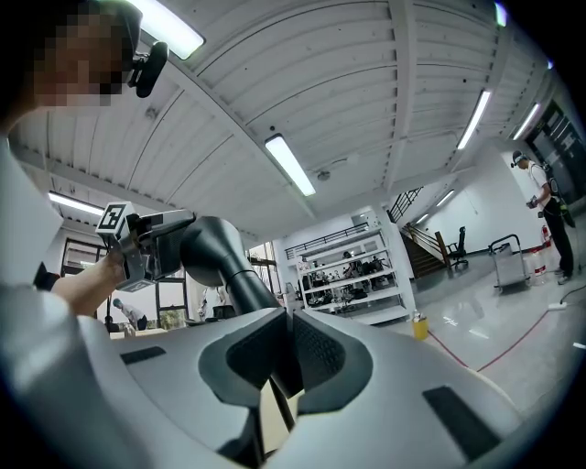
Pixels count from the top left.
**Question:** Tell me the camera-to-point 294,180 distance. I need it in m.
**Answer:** 1.86 m

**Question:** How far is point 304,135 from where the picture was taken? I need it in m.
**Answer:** 1.57 m

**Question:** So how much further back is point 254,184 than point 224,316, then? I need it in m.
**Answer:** 0.83 m

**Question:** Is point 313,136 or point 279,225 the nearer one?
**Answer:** point 313,136

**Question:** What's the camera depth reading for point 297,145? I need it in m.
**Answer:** 1.71 m

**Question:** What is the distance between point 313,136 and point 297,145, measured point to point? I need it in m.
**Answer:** 0.26 m

